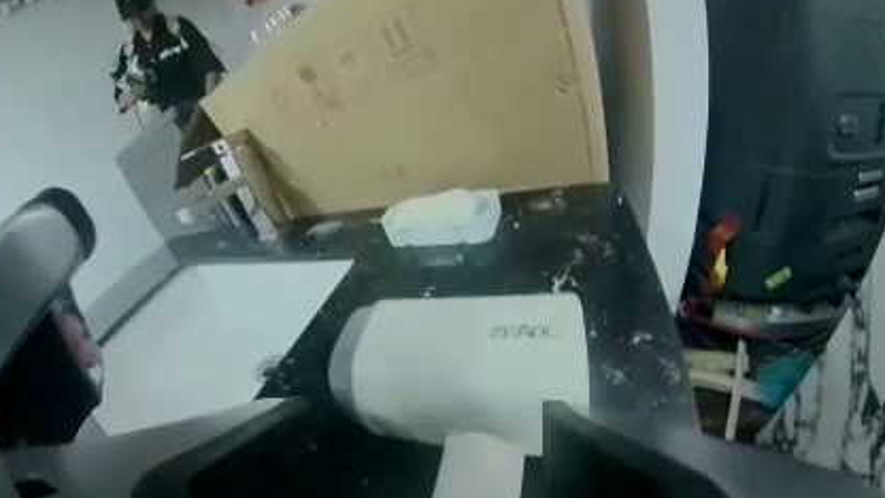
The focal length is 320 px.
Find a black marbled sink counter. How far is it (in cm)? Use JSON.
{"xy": [611, 269], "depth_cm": 22.9}
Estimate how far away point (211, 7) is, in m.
2.272
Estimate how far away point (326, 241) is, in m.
0.432
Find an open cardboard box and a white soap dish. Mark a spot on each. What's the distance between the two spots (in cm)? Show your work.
Open cardboard box: pixel (422, 88), depth: about 32.2 cm
White soap dish: pixel (439, 216), depth: about 32.9 cm
Gap across the image: about 13.8 cm
Depth gap = 32.9 - 32.2 = 0.7 cm
Distance = sqrt(gap across the image^2 + depth gap^2) = sqrt(13.8^2 + 0.7^2) = 13.8 cm
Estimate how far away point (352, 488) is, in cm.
12.7
